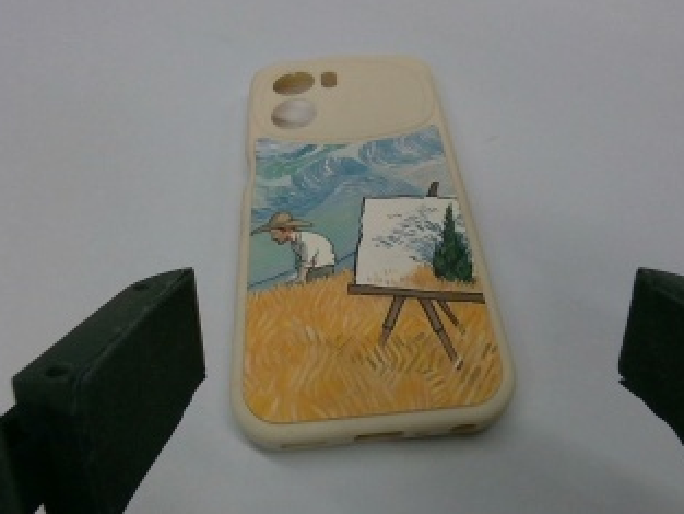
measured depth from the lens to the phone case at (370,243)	16 centimetres.
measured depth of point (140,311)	8 centimetres.
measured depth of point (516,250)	17 centimetres.
